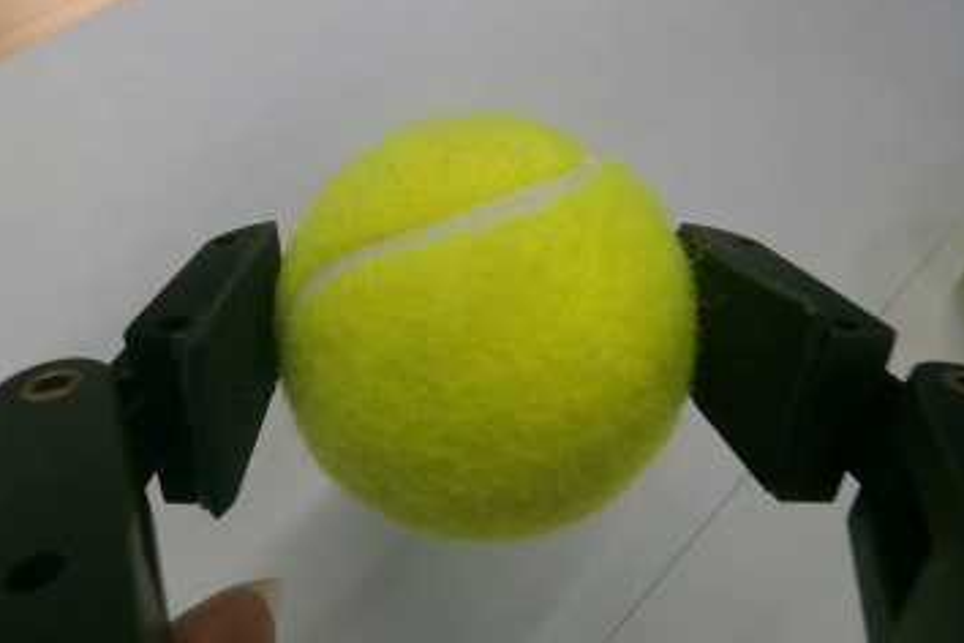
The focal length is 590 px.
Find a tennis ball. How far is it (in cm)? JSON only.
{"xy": [483, 320], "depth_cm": 7.6}
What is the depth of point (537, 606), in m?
0.166
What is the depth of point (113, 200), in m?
0.210
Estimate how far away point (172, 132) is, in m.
0.223
